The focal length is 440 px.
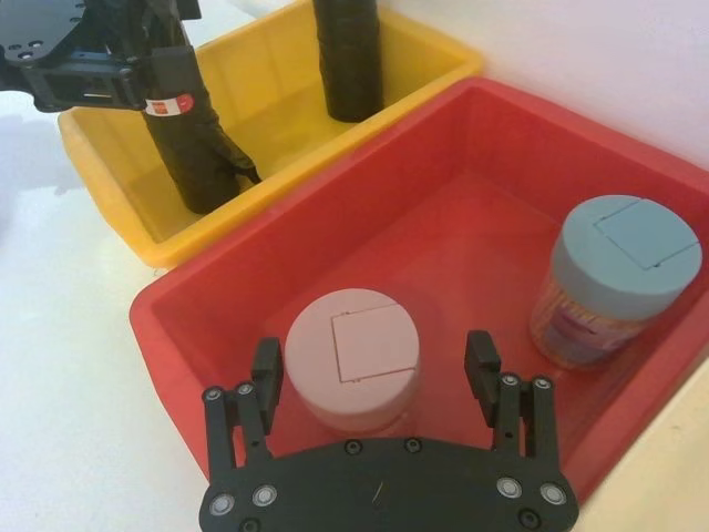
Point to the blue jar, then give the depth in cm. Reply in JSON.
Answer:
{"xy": [620, 267], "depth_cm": 16.0}

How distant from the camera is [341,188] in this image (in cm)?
24.1

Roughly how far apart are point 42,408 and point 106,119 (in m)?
0.197

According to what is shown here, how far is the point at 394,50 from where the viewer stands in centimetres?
32.8

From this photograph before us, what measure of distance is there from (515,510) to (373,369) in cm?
6.6

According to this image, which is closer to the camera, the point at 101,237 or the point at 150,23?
the point at 150,23

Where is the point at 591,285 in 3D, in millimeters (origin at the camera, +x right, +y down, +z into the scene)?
(88, 7, 163)

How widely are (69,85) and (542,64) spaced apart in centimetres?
25.4

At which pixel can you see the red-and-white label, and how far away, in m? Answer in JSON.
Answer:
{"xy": [170, 108], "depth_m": 0.238}

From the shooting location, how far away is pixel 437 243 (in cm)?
27.9

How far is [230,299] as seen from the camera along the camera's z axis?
9.05 inches

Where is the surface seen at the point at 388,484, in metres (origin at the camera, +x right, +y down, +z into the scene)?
(0.007, 0.051, 0.101)

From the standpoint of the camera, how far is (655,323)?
0.609 ft

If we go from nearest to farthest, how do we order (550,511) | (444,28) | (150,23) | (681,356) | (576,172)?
(550,511)
(681,356)
(150,23)
(576,172)
(444,28)

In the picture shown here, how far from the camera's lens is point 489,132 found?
0.901 feet

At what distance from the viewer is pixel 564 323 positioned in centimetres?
19.2

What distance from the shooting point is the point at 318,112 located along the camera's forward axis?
376 mm

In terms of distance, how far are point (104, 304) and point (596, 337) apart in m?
0.288

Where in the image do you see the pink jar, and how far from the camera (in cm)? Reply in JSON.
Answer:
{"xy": [355, 355], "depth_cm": 15.5}

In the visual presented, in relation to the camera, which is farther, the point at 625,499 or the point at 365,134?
the point at 365,134
